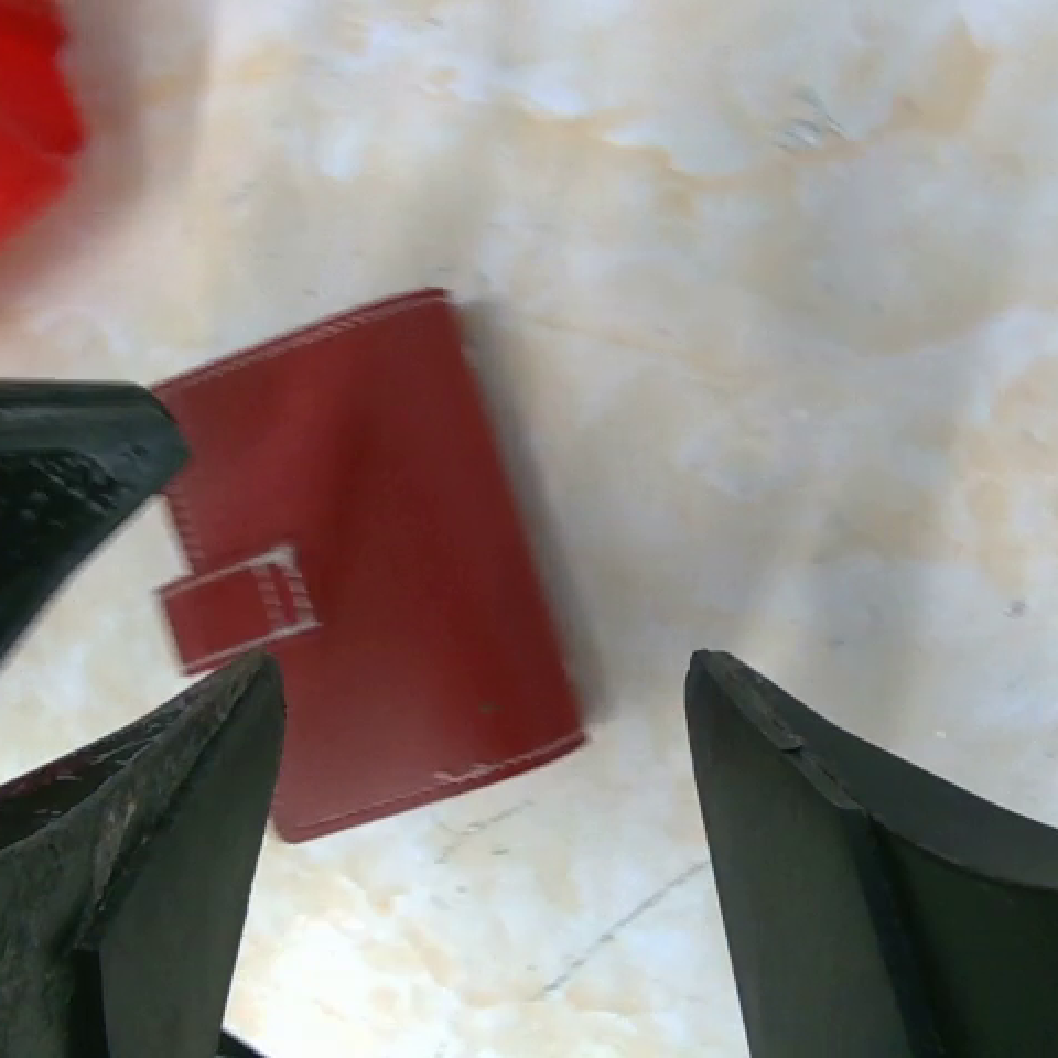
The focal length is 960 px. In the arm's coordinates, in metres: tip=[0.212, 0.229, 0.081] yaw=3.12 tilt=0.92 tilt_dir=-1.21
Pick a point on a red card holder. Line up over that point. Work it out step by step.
Red card holder: at (340, 497)
Going straight down, the gripper lands at: (629, 616)
Error right in the image ~ -0.054 m
Error up in the image ~ 0.026 m
Image right, in the arm's axes = (cos(yaw), sin(yaw)) = (cos(3.12), sin(3.12)) = (-1.000, 0.022)
Image up, in the arm's axes = (-sin(yaw), cos(yaw)) = (-0.022, -1.000)
Move = error right * image right + error up * image up = -0.054 * (-1.000, 0.022) + 0.026 * (-0.022, -1.000) = (0.053, -0.027) m
New position = tip + move = (0.212, 0.229) + (0.053, -0.027) = (0.265, 0.202) m
Distance to move = sqrt(0.053**2 + (-0.027)**2) = 0.059 m
Lined up to begin with (within 0.02 m)? 0.059 >= 0.02, so no
